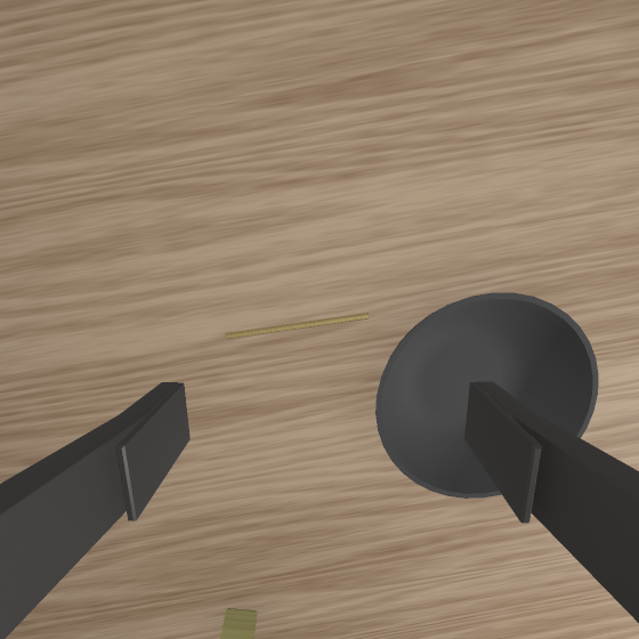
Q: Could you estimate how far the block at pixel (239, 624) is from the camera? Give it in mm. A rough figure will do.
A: Approximately 238 mm
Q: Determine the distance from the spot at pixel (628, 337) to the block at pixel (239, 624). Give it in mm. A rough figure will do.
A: Approximately 315 mm
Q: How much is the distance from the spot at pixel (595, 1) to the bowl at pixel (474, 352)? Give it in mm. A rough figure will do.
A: Approximately 180 mm
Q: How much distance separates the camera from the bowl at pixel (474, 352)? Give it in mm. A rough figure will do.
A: Approximately 203 mm
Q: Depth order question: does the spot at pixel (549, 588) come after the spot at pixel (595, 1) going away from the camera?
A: Yes
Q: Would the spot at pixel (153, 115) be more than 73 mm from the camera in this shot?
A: Yes
